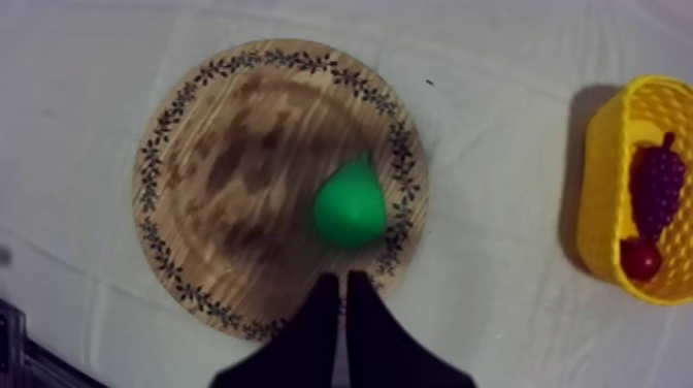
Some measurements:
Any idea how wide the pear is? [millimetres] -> 62
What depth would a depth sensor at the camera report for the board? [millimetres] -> 387
